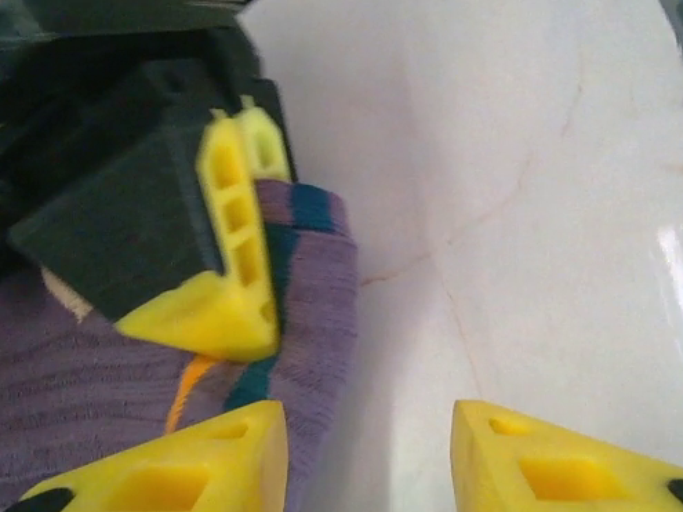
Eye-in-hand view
the spot at 665,367 observed depth:
6 in.
farther from viewpoint the spot at 282,271 vs the spot at 48,358:
The spot at 48,358.
estimated depth of the spot at 552,315:
6 in.
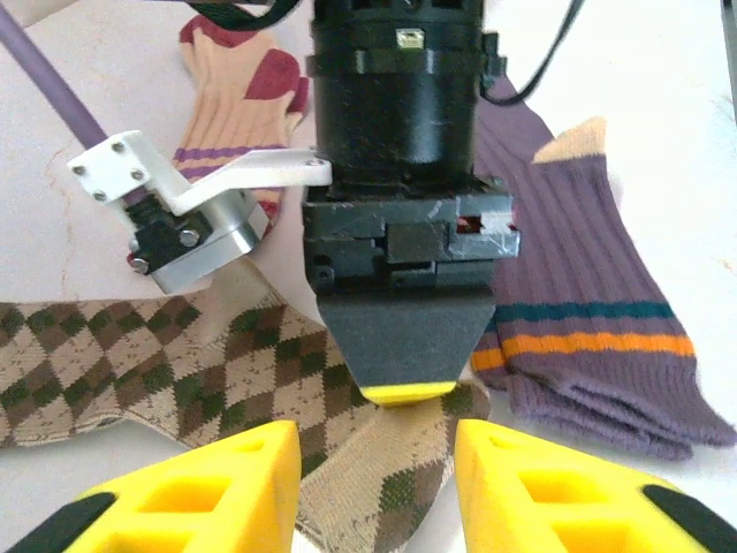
the spot at 401,505 observed depth:
6 in.
farther from viewpoint the spot at 621,383 vs the spot at 168,366:
The spot at 168,366.
estimated depth of the spot at 402,300:
6 in.
